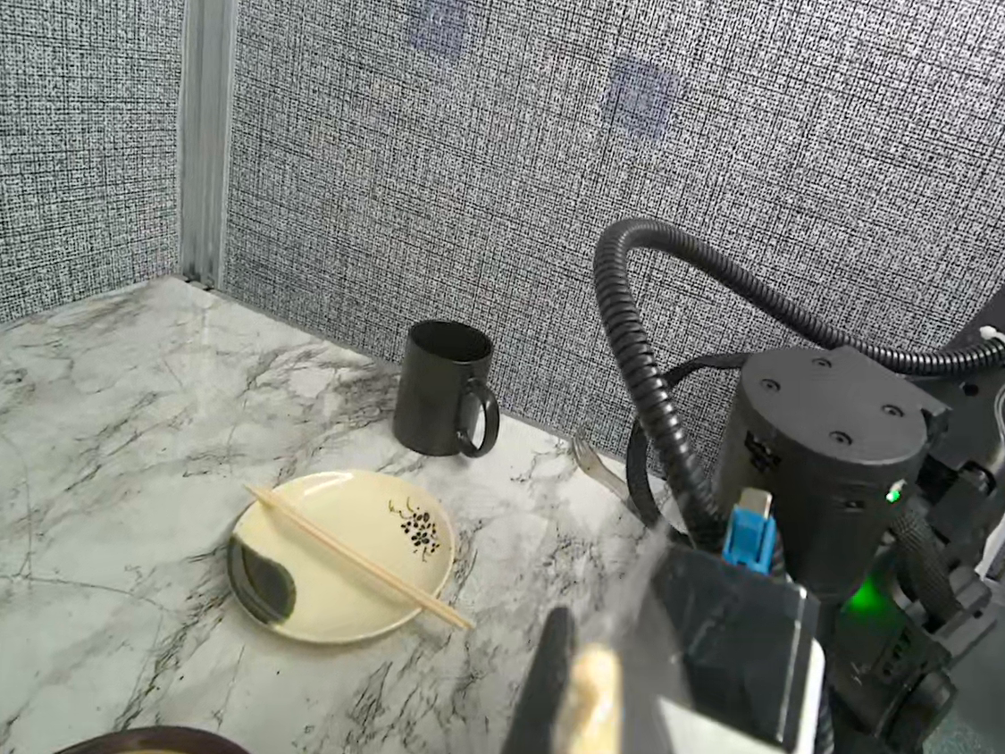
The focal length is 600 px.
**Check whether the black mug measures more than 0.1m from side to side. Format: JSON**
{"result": false}

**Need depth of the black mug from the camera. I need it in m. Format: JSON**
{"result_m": 0.529}

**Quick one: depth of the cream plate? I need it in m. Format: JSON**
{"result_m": 0.459}

